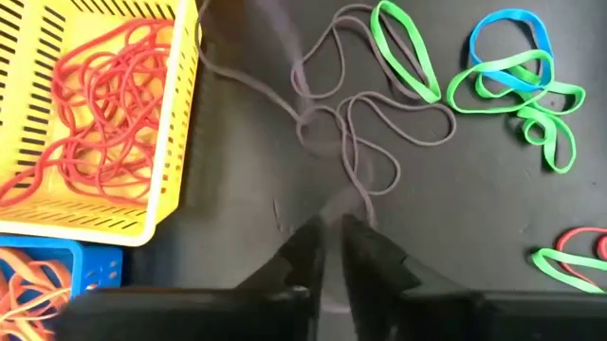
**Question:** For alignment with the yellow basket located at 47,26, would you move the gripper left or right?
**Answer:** left

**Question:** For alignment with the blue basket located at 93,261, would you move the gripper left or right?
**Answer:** left

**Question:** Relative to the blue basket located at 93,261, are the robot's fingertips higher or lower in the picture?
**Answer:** higher

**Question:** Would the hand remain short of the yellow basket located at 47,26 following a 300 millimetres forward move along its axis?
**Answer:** no

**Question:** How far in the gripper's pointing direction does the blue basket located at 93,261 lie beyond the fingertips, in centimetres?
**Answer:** 3.5

